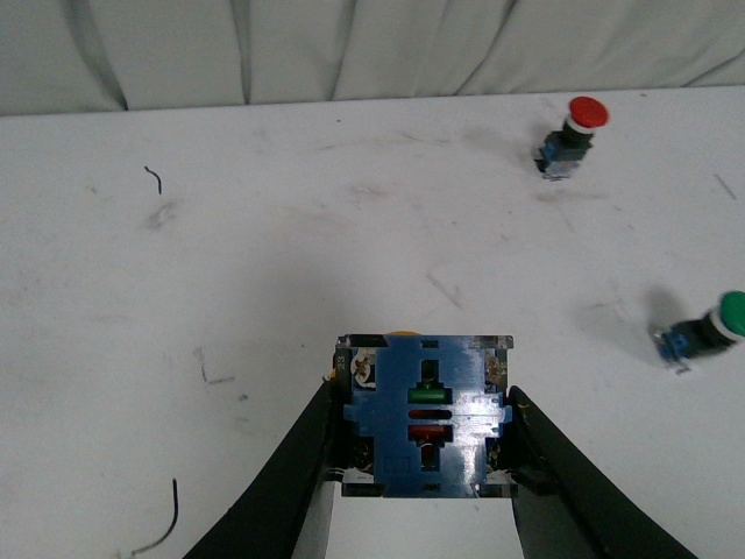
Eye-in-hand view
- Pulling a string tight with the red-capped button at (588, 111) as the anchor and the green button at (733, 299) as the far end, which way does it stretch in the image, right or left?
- Right
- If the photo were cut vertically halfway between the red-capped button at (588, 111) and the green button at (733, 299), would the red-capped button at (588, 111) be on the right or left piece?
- Left
